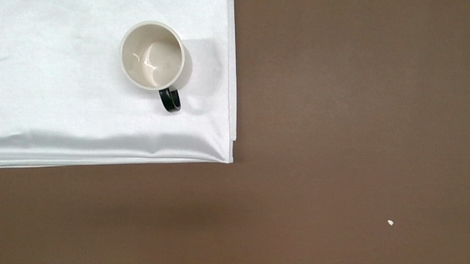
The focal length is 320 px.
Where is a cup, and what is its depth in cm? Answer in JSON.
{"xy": [154, 52], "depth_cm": 53.6}
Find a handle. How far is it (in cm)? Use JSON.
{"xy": [168, 97], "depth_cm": 51.3}
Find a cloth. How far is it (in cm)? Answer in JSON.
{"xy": [59, 104], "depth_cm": 54.9}
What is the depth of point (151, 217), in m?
0.58
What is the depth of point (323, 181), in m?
0.56
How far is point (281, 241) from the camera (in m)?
0.58
